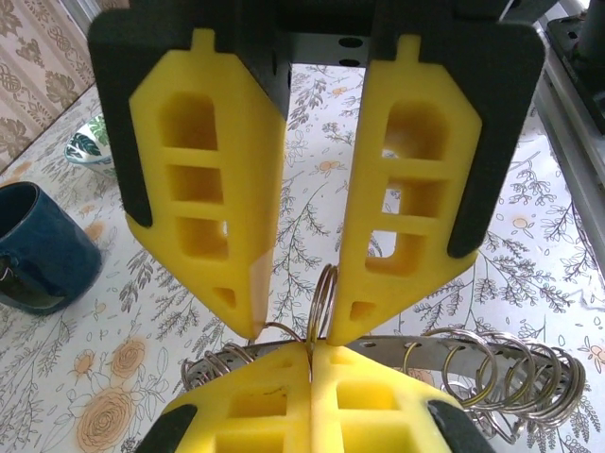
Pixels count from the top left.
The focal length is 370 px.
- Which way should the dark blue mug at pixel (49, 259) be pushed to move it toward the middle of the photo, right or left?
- Right.
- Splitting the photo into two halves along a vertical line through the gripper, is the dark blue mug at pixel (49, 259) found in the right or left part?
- Left.
